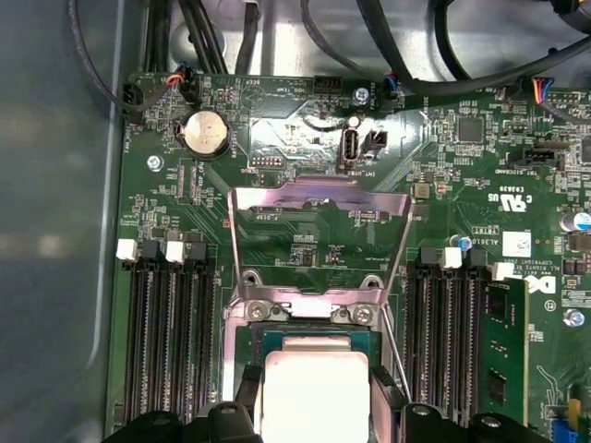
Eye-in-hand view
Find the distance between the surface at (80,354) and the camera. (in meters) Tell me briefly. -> The camera is separated from the surface at (80,354) by 0.148 m.
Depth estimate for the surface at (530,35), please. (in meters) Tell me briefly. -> Relative to the camera, the surface at (530,35) sits at a depth of 0.185 m.
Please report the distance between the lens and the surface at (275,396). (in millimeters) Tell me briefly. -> The surface at (275,396) has a depth from the camera of 139 mm.
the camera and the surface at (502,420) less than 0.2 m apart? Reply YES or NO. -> YES.
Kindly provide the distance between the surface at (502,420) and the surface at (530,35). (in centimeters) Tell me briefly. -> Going straight from the surface at (502,420) to the surface at (530,35) covers 18.6 cm.
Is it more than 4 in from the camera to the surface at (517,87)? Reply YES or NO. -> YES.
